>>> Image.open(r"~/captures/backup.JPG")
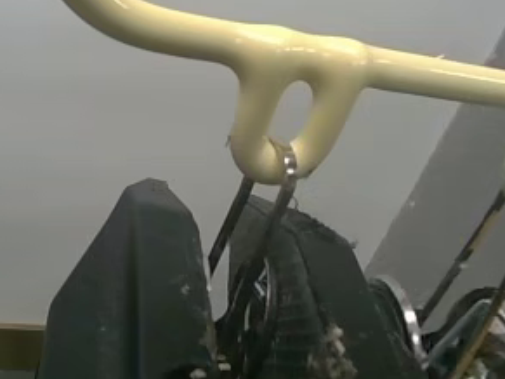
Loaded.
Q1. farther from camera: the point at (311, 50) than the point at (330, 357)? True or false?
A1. true

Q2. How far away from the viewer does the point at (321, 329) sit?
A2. Somewhere near 7.2 cm.

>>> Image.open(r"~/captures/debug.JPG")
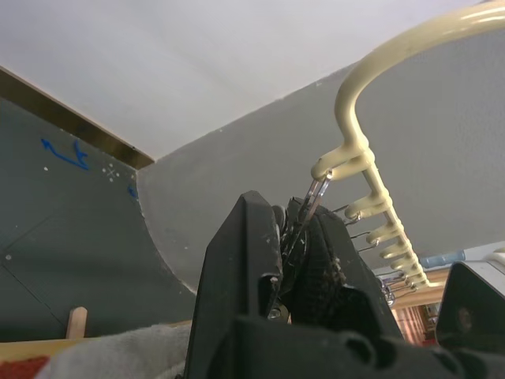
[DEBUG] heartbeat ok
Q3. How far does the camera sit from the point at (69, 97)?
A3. Somewhere near 83.3 cm.

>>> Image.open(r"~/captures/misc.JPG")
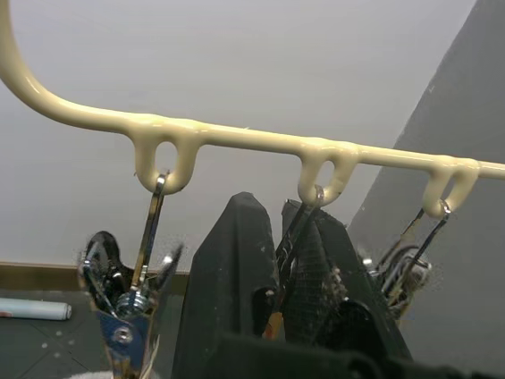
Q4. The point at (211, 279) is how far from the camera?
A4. Depth: 6.6 cm.

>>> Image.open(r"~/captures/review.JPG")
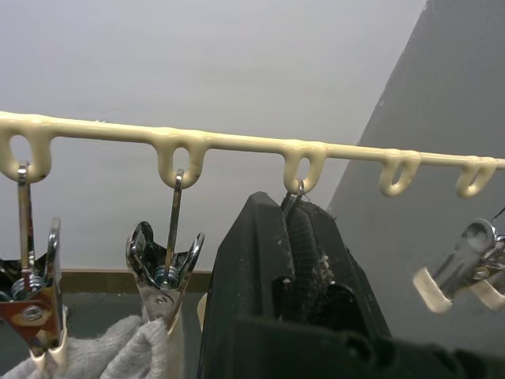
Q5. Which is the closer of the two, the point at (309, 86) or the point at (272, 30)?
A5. Should be the point at (272, 30).

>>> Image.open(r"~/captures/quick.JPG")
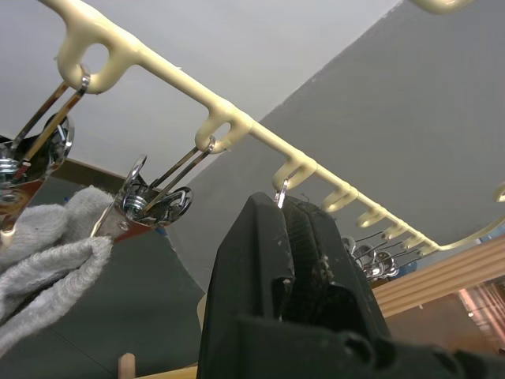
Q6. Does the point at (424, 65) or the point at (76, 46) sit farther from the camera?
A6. I think the point at (424, 65).

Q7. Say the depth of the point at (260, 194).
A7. 8.7 cm or so.

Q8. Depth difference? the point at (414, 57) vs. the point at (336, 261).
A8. It's 54.2 cm farther away.

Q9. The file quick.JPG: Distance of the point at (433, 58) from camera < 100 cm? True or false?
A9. true

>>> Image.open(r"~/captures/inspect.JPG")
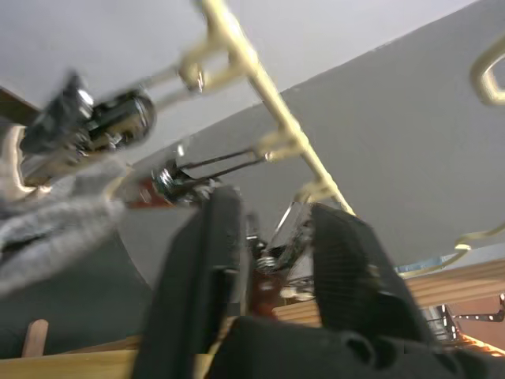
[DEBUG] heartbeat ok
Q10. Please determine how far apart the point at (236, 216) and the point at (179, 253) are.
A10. Close to 1.8 cm.

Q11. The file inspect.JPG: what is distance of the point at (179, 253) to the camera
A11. Maybe 7.1 cm.

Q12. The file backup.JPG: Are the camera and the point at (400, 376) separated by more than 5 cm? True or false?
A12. true

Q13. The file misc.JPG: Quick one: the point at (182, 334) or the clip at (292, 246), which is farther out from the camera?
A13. It would be the clip at (292, 246).

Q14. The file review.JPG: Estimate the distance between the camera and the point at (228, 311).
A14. 6.0 cm, roughly.

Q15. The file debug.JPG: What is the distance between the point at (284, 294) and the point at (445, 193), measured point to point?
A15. Around 72.1 cm, point to point.

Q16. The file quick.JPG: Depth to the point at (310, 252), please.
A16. Estimated at 7.3 cm.

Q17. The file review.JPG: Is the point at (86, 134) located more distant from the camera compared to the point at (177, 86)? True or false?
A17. false

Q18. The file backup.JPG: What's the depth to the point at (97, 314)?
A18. 6.8 cm.

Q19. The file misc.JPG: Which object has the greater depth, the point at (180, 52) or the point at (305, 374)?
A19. I'd go with the point at (180, 52).

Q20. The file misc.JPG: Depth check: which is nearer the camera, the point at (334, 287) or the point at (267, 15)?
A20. The point at (334, 287) is nearer the lens.

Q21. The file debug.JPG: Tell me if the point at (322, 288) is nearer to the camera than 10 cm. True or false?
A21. true

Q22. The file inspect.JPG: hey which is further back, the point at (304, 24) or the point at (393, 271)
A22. The point at (304, 24) is deeper.

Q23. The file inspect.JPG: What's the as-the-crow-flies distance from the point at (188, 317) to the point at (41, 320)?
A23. Best guess: 96.7 cm.

